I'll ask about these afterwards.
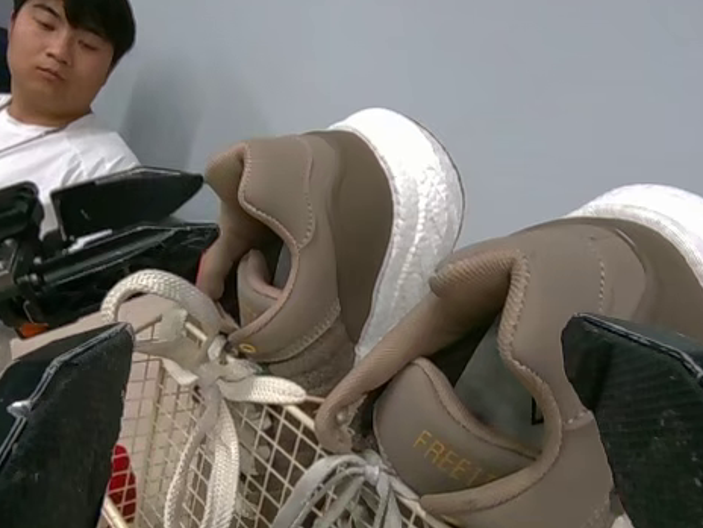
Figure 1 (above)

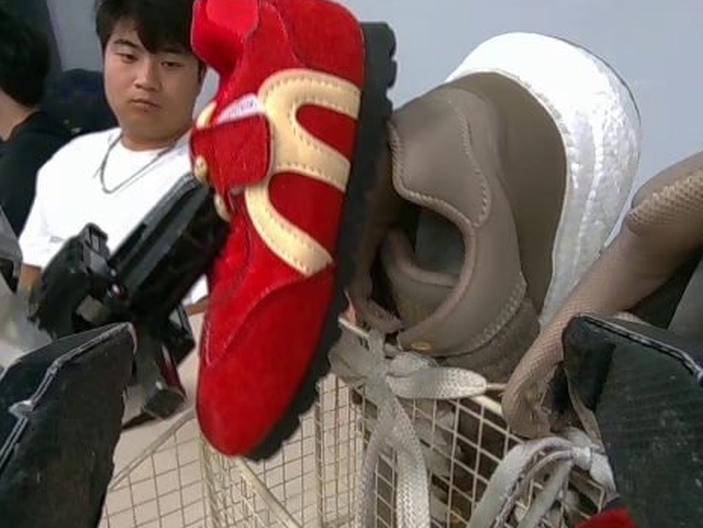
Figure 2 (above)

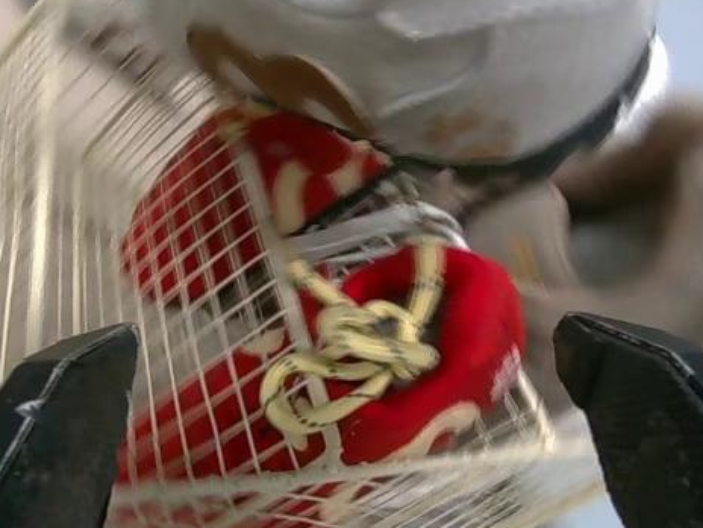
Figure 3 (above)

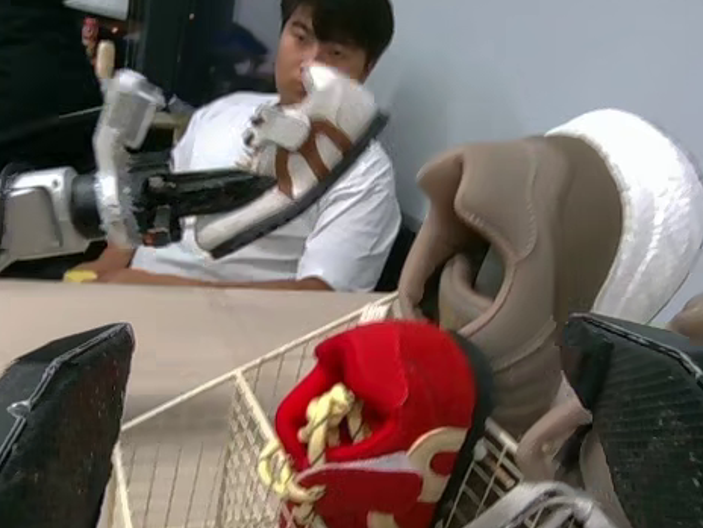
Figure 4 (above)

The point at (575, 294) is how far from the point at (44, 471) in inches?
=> About 9.1 in, straight-line.
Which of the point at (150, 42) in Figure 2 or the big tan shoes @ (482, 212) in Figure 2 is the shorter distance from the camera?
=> The big tan shoes @ (482, 212) in Figure 2.
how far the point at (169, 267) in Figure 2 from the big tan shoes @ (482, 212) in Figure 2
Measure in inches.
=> About 4.2 in, straight-line.
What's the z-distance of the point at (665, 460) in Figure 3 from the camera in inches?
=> 3.0 in from the camera.
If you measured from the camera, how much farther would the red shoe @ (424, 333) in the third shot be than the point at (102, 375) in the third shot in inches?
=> I'd say 3.1 in.
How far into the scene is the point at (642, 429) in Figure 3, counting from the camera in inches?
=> Looks like 3.2 in.
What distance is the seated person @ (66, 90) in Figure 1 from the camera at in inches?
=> 36.0 in or so.
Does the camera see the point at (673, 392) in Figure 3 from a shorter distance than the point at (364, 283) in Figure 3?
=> Yes.
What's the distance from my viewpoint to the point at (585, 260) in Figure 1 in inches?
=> Roughly 6.4 in from the viewpoint.
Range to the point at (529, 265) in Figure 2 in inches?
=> I'd estimate 7.9 in.
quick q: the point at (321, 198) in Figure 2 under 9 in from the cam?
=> Yes.
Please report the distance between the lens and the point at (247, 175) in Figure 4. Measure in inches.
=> Depth: 16.4 in.
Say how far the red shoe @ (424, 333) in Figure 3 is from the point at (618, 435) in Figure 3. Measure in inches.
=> Best guess: 3.0 in.
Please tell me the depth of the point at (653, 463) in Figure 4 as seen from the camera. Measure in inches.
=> Around 3.2 in.
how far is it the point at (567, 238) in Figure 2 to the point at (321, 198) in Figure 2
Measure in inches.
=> 3.3 in
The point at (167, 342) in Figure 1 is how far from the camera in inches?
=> 9.8 in from the camera.
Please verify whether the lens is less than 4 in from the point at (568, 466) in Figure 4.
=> No.
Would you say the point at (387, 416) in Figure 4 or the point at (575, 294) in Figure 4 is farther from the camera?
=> The point at (575, 294) in Figure 4, it's more distant.
